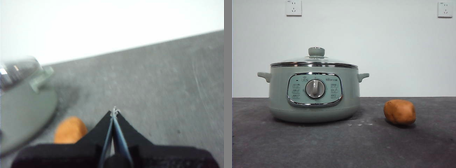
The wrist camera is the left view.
For the fingertips to be even with the potato near (70, 130), the arm must advance 13.5 cm.
To reach the potato near (70, 130), the hand has to go left.
The up/down move of the end effector in its own frame that lines it up with the potato near (70, 130) is 11.3 cm down.
